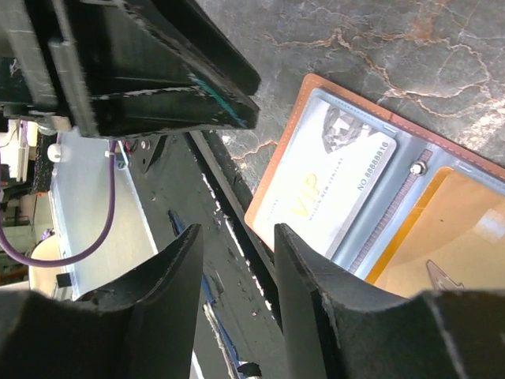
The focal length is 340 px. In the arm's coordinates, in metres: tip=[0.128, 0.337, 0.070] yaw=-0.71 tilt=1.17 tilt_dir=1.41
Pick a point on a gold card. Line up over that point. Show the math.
Gold card: at (472, 242)
Where the gripper would land: (317, 223)
Offset right in the picture ~ 0.072 m
Offset up in the picture ~ -0.003 m
Picture right, in the arm's axes = (cos(yaw), sin(yaw)) = (cos(-0.71), sin(-0.71)) = (0.758, -0.652)
Picture up, in the arm's axes = (-sin(yaw), cos(yaw)) = (0.652, 0.758)
Move = offset right * picture right + offset up * picture up = 0.072 * (0.758, -0.652) + (-0.003) * (0.652, 0.758) = (0.053, -0.049) m
Target = tip + move = (0.128, 0.337) + (0.053, -0.049) = (0.181, 0.288) m
Length of the move = sqrt(0.053**2 + (-0.049)**2) = 0.072 m
Already lined up (within 0.02 m)? 0.072 >= 0.02, so no
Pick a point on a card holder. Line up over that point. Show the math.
Card holder: at (455, 227)
Where the gripper would land: (317, 223)
Offset right in the picture ~ 0.067 m
Offset up in the picture ~ 0.003 m
Picture right, in the arm's axes = (cos(yaw), sin(yaw)) = (cos(-0.71), sin(-0.71)) = (0.758, -0.652)
Picture up, in the arm's axes = (-sin(yaw), cos(yaw)) = (0.652, 0.758)
Move = offset right * picture right + offset up * picture up = 0.067 * (0.758, -0.652) + 0.003 * (0.652, 0.758) = (0.053, -0.041) m
Target = tip + move = (0.128, 0.337) + (0.053, -0.041) = (0.181, 0.296) m
Length of the move = sqrt(0.053**2 + (-0.041)**2) = 0.067 m
Already lined up (within 0.02 m)? 0.067 >= 0.02, so no
